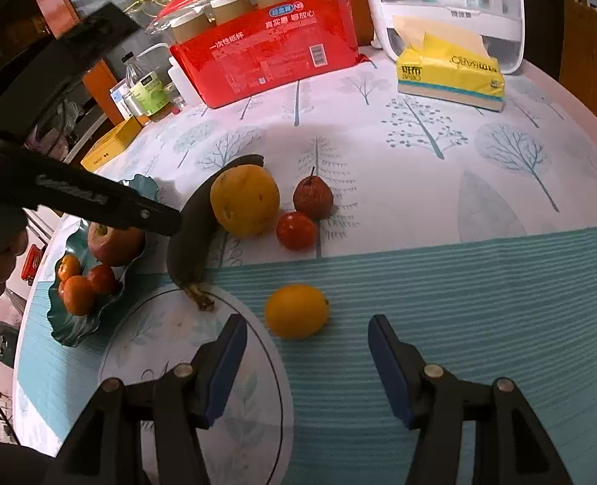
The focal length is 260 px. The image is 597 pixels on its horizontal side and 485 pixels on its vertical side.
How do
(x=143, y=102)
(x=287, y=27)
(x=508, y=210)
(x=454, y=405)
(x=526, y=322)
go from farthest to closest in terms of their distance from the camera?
(x=143, y=102), (x=287, y=27), (x=508, y=210), (x=526, y=322), (x=454, y=405)

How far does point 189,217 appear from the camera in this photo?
0.671ft

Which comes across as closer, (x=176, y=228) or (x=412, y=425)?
(x=412, y=425)

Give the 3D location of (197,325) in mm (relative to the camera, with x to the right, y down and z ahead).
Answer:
(-77, 62, 179)

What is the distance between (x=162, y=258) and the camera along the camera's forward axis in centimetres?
23.1

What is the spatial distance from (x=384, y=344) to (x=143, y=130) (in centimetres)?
68.1

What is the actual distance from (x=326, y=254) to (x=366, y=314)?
2.05 inches

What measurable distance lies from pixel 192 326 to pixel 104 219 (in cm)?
11.4

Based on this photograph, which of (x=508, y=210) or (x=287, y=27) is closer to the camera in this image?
(x=508, y=210)

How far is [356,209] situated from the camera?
19.4cm

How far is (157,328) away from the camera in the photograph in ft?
0.617

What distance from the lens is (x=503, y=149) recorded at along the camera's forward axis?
184mm

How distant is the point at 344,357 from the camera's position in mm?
139

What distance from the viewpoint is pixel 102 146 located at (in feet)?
1.553

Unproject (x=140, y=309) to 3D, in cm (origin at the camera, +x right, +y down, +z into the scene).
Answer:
(-14.8, 6.1, 20.5)

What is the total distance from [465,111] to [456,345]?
0.256 metres

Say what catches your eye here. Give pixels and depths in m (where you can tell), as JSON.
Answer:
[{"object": "plate", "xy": [71, 329]}, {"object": "small orange", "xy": [297, 309], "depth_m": 0.135}, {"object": "white appliance", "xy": [447, 1]}]

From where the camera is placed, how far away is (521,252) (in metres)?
0.133
